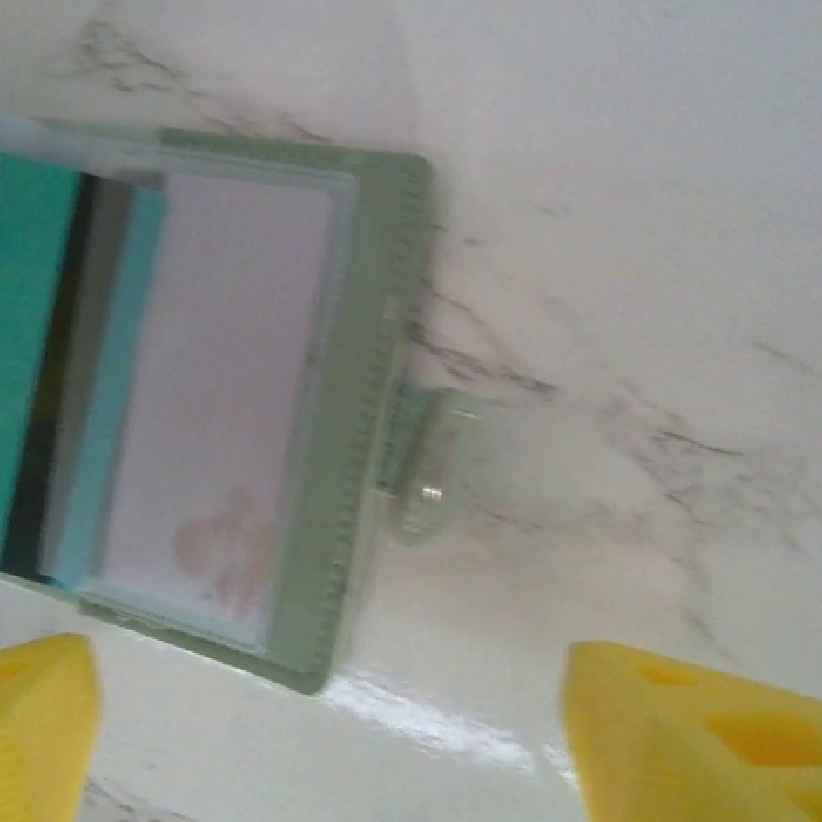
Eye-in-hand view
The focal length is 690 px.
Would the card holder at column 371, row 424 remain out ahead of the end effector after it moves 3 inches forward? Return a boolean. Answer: False
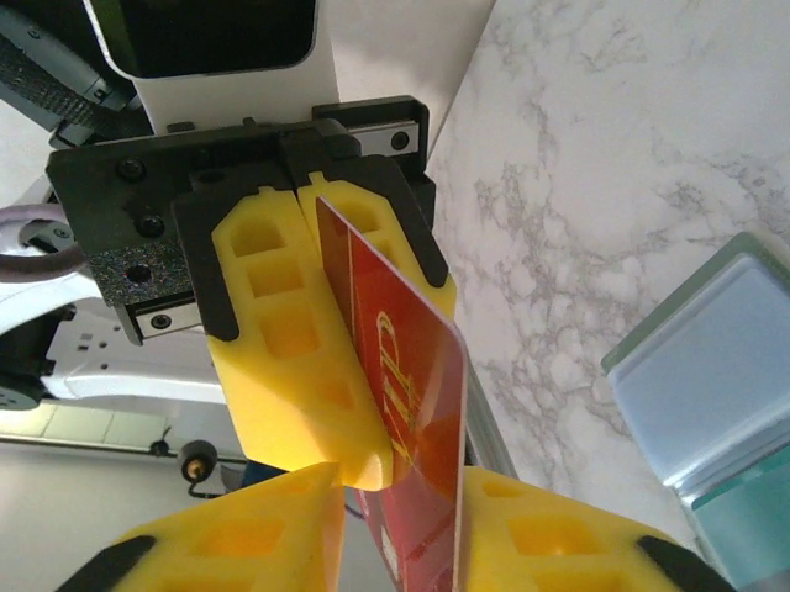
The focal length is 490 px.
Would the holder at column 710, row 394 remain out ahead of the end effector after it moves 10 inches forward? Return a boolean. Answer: False
